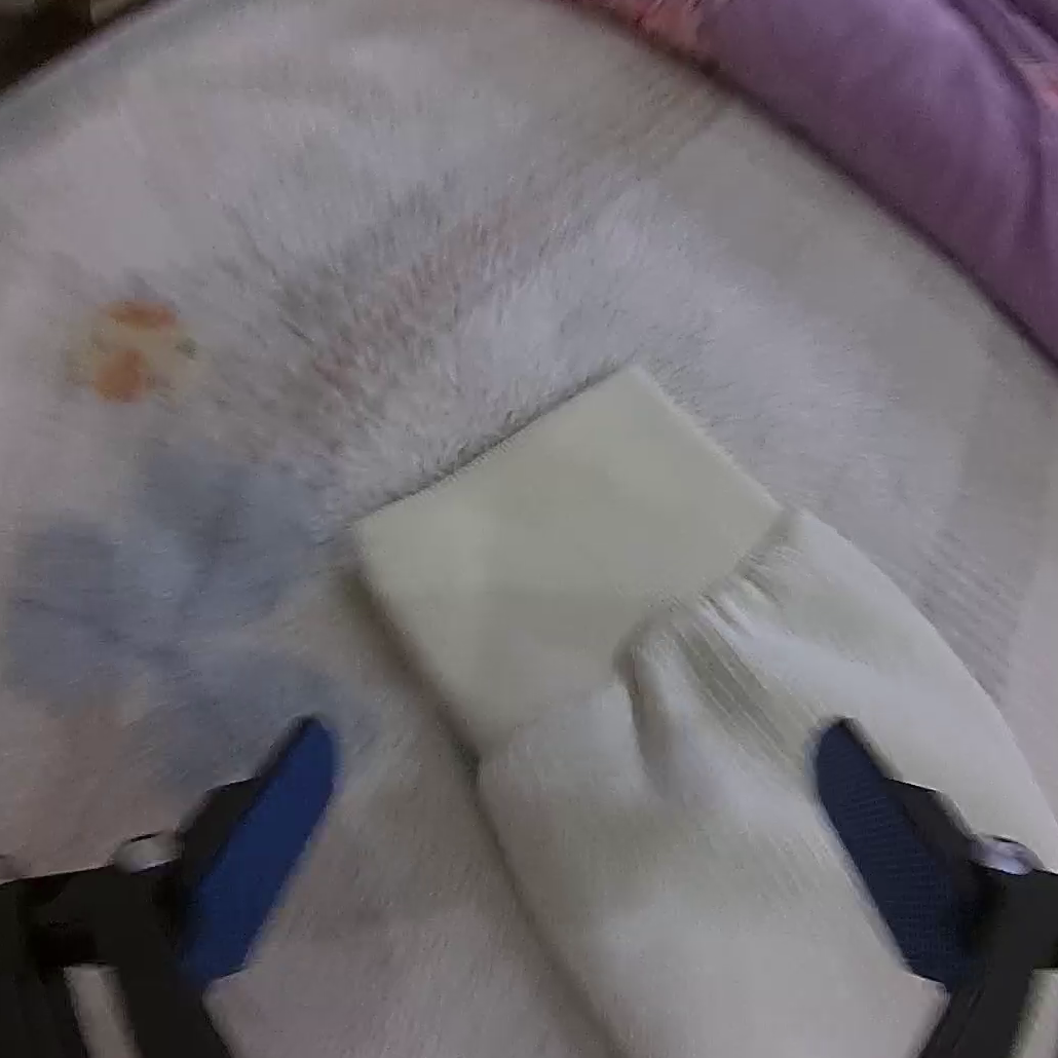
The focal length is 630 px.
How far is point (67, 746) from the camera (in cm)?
12.0
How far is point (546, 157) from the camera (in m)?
0.21
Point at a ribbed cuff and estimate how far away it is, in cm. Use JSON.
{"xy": [564, 555], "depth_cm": 16.3}
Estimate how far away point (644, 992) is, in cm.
12.8
